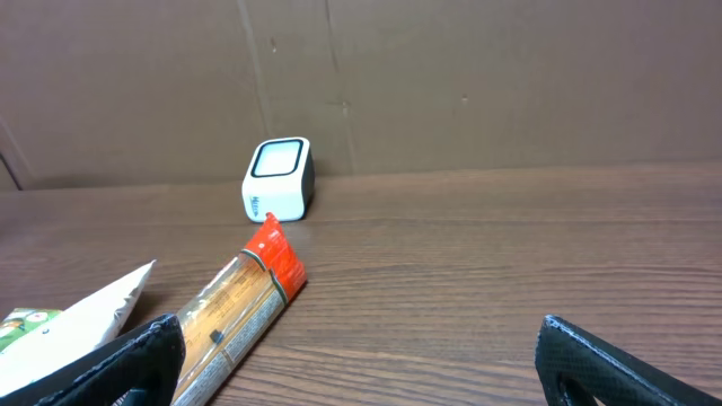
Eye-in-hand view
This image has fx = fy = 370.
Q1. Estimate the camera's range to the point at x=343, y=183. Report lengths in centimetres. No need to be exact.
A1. around 63 centimetres

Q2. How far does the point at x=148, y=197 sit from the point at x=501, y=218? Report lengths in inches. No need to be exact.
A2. around 25 inches

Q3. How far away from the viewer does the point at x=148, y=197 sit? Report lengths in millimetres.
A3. around 702 millimetres

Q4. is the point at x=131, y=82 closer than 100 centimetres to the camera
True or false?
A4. true

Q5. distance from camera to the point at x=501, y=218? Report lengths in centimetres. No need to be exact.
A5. around 47 centimetres

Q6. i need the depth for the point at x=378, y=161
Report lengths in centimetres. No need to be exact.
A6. around 65 centimetres

